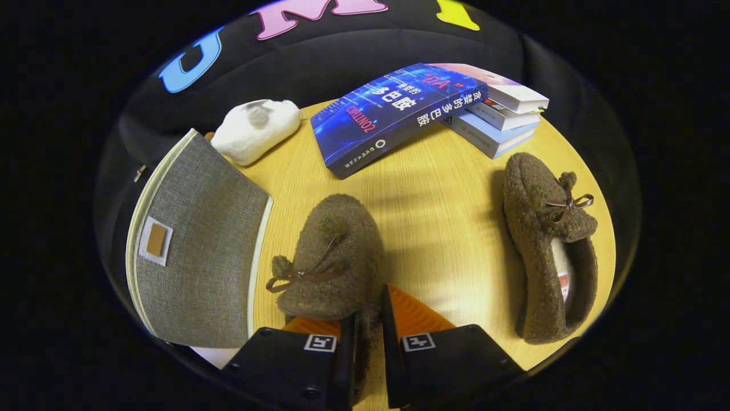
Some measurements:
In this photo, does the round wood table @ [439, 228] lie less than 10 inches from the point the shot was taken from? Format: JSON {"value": true}
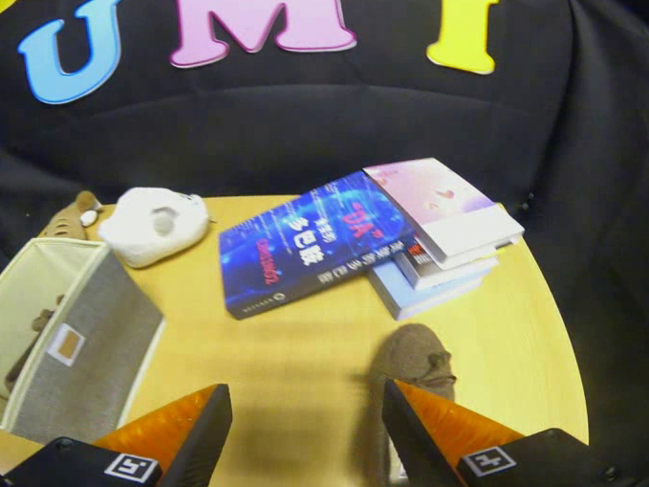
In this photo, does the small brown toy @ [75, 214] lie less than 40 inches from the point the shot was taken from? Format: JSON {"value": true}
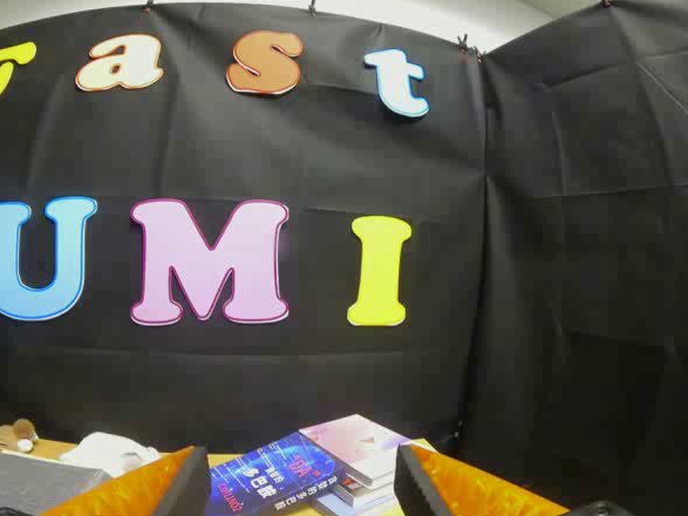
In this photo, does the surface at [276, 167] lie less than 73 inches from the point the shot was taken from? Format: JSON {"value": true}
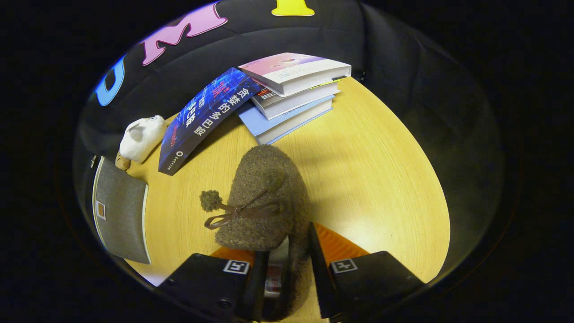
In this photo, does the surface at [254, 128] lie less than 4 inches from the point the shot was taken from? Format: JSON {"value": false}
